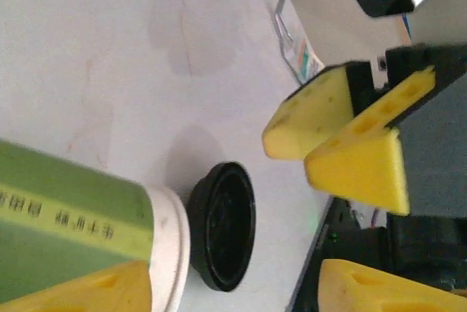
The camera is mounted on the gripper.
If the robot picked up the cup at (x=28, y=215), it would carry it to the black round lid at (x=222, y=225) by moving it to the right in the frame.
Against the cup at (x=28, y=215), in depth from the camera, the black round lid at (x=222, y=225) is farther.
